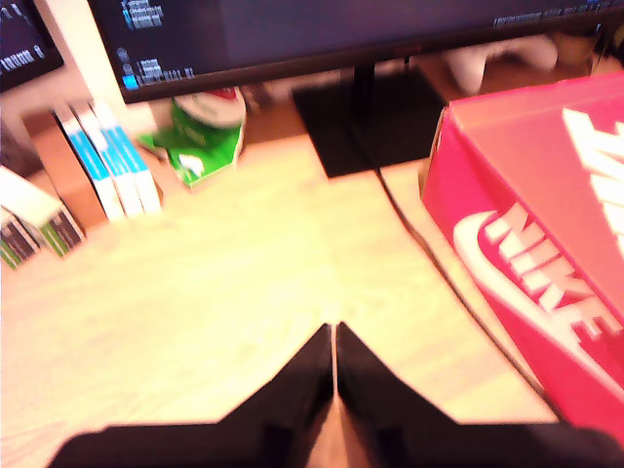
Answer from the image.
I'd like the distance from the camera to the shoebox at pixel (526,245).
35.5 cm
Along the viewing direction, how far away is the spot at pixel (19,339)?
41.8 cm
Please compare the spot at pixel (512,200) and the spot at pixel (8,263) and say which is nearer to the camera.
the spot at pixel (512,200)
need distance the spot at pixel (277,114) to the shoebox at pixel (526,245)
47.6 cm
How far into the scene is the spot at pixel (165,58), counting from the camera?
39.1 cm
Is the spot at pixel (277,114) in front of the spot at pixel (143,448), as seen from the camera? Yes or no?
no
